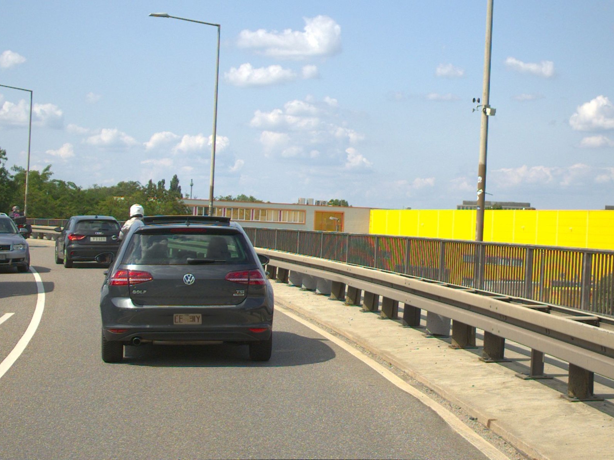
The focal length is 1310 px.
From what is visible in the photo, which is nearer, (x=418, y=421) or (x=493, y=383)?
(x=418, y=421)

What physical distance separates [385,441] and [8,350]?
675 cm

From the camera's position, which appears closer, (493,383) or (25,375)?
(493,383)

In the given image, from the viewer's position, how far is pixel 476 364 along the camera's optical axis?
40.5 feet

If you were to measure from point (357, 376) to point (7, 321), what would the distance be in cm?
735

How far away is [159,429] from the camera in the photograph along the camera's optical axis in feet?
29.9

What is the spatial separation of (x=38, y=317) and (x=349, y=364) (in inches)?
267

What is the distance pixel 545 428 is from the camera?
874cm

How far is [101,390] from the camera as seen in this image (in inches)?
440

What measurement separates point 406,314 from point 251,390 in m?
6.68

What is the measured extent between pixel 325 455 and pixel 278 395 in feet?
9.34

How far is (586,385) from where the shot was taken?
32.1 feet

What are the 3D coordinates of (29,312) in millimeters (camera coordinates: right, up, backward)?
(-4102, -1219, -19427)

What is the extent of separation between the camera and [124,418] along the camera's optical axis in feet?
31.4

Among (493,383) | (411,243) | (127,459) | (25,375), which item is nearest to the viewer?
(127,459)

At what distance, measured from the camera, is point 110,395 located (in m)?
10.9

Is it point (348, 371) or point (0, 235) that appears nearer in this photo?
point (348, 371)

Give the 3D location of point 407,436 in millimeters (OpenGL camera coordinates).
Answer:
(674, -1385, -8856)

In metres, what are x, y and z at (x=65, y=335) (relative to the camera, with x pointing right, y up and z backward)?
(-2.94, -1.28, -16.03)

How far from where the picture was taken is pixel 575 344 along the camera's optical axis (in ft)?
30.5

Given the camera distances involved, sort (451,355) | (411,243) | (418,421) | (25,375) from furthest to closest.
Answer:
(411,243), (451,355), (25,375), (418,421)

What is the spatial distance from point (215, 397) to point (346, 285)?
11.0 meters

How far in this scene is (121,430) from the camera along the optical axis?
909cm
